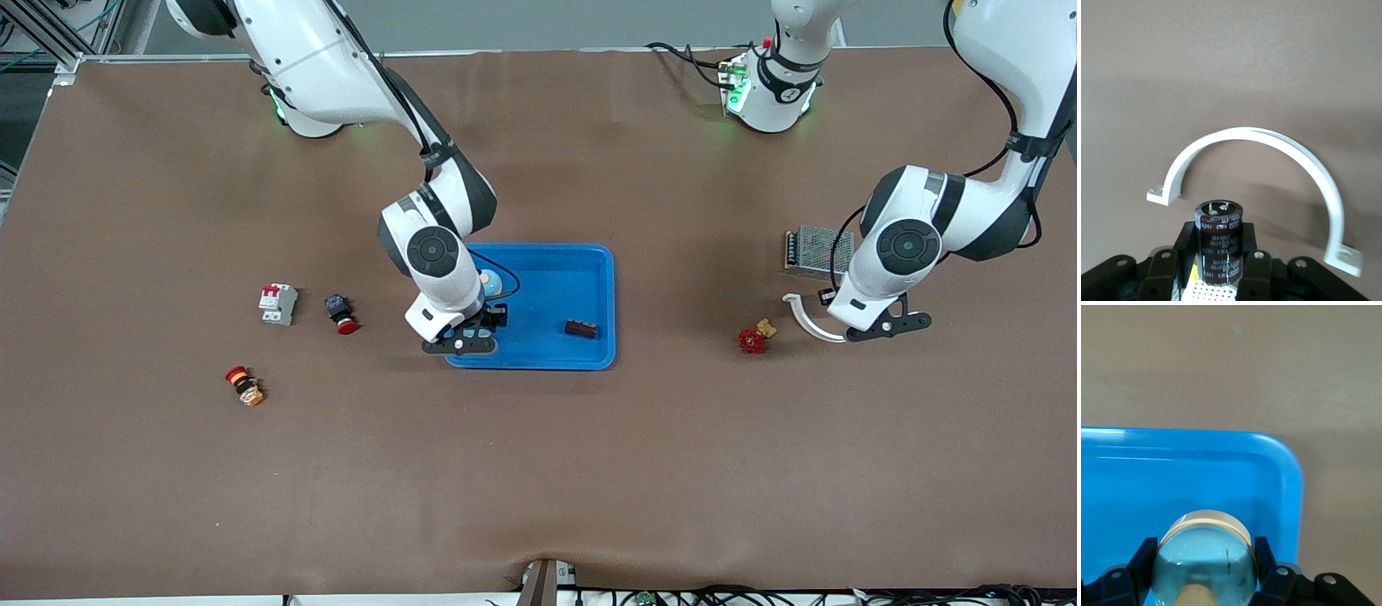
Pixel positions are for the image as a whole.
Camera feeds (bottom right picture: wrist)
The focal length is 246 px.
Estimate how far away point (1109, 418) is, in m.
0.192
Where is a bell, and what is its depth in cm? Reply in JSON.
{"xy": [1205, 562], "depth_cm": 12.2}
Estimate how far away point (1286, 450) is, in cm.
16.1
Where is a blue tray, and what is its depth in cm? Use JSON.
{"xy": [1112, 482], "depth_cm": 19.6}
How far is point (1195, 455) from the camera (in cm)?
18.8
